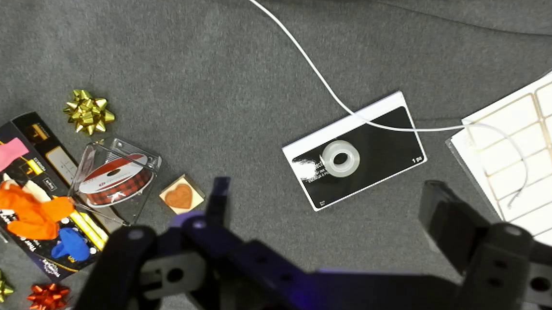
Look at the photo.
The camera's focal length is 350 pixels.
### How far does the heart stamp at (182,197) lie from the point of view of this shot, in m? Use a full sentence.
Along the camera's viewing axis, the heart stamp at (182,197) is 0.552 metres out.

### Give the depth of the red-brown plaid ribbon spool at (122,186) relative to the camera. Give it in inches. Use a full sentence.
The camera is separated from the red-brown plaid ribbon spool at (122,186) by 18.1 inches.

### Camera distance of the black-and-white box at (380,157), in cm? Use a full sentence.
The range from the camera to the black-and-white box at (380,157) is 55.5 centimetres.

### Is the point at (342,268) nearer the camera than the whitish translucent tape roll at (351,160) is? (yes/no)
No

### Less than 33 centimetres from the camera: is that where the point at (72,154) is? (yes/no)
No

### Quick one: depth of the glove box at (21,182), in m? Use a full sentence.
Relative to the camera, the glove box at (21,182) sits at a depth of 0.492 metres.

